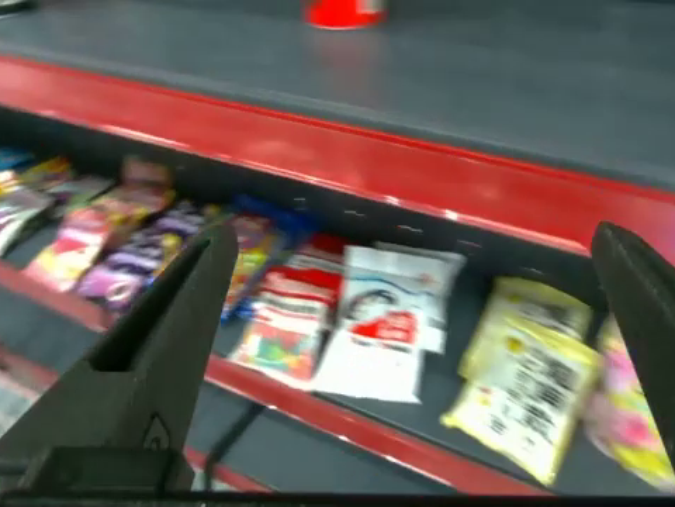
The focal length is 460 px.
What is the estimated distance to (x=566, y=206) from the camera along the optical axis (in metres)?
0.23

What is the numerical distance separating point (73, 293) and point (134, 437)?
0.81m

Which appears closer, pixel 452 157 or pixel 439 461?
pixel 452 157

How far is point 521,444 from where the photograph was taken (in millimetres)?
525

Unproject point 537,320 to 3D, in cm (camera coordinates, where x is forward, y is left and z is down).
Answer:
(63.1, -28.3, 9.5)

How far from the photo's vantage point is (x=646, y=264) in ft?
0.33

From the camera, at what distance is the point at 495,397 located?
55.8 centimetres

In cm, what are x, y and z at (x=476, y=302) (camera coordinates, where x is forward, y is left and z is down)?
(68.9, -21.2, 7.4)

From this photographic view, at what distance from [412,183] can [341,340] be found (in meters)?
0.40

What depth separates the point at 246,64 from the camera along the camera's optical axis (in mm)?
356

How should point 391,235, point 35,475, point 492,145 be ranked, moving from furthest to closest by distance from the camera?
point 391,235 > point 492,145 > point 35,475

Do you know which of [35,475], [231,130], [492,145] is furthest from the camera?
[231,130]

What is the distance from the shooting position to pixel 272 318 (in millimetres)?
672

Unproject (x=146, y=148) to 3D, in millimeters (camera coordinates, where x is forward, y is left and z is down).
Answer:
(942, 369, -204)

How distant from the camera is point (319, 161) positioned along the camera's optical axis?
296mm

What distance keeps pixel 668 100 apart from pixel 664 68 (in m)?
0.06

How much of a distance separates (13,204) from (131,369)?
40.58 inches

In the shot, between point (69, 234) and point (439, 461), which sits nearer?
point (439, 461)

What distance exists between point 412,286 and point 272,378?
23.1 centimetres

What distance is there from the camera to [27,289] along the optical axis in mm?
843

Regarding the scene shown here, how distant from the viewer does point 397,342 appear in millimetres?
615

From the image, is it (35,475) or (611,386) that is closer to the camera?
(35,475)

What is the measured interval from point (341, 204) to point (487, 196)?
0.54m
